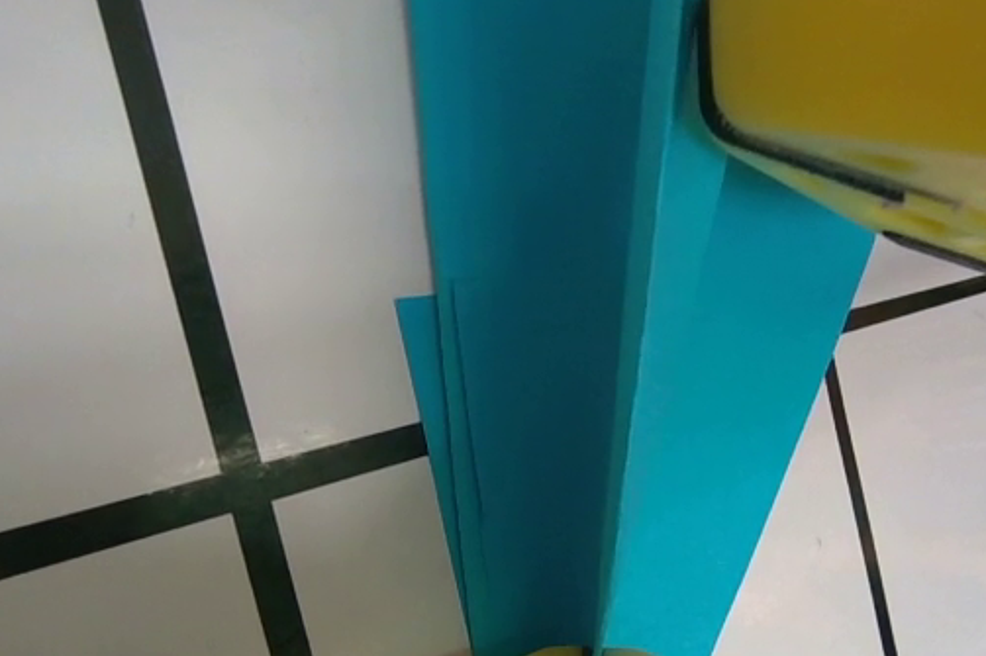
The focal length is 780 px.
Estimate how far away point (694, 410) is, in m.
0.116
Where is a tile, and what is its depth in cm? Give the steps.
Location: (277, 28)
Edges: (194, 197), (415, 142)
Size in the image = sqrt((415 - 194)^2 + (197 - 142)^2) = 228 px
Real size: about 2.6 cm
Distance = focal length * real size / size in the image = 780 * 2.6 / 228 = 8.9 cm
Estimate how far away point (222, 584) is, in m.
0.076
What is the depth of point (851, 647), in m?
0.135
